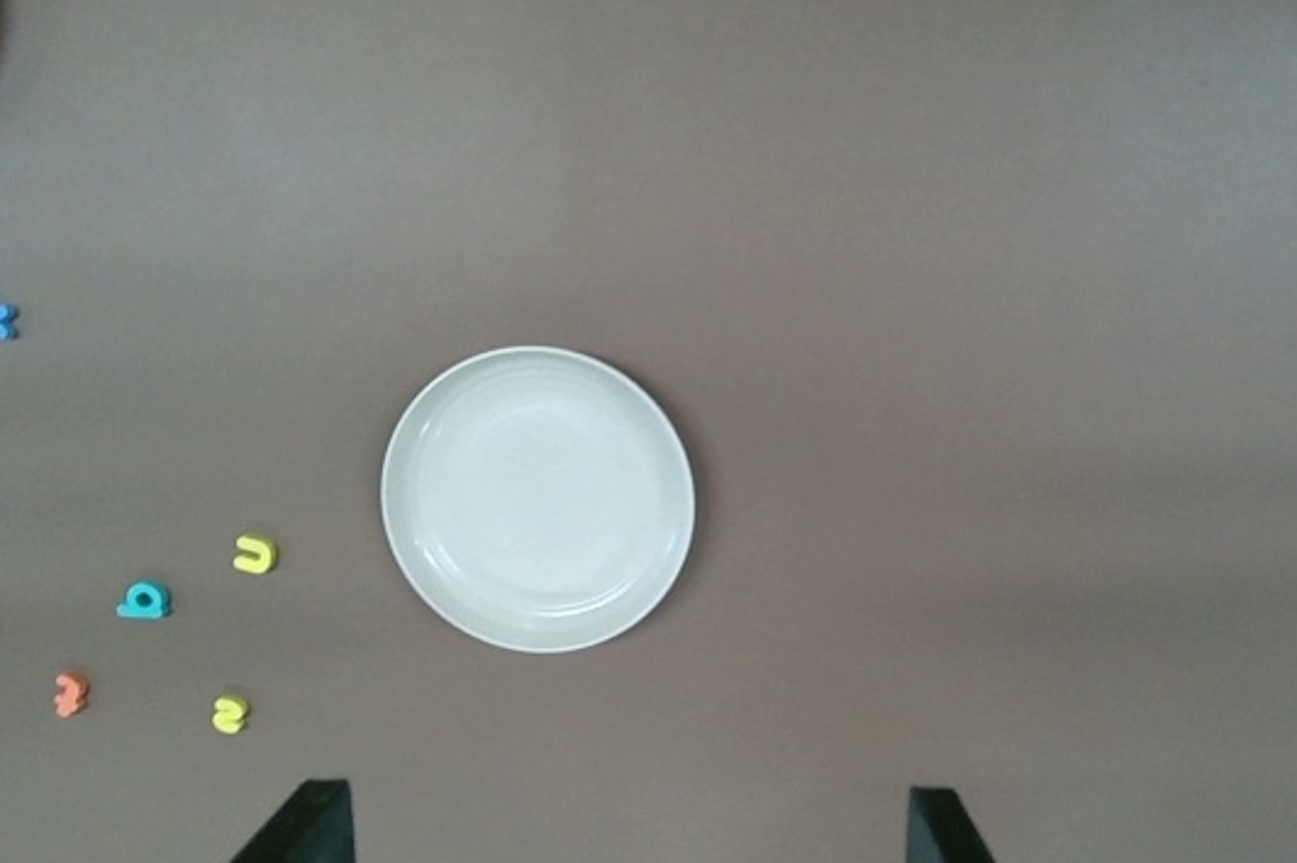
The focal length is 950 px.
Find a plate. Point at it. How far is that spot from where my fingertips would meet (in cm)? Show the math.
Where the fingertips would meet: pixel (638, 808), depth ≈ 16.4 cm
Plate: pixel (535, 479), depth ≈ 61.1 cm
Ahead = object depth - fingertip depth = 61.1 - 16.4 = 44.7 cm
Right of the fingertips ≈ -9.6 cm
Down from the fingertips ≈ -5.1 cm
Distance = sqrt(ahead^2 + right^2 + down^2) = sqrt(44.7^2 + (-9.6)^2 + (-5.1)^2) = 46.0 cm
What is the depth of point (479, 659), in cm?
64.6
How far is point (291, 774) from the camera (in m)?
0.672
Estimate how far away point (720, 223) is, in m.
0.577
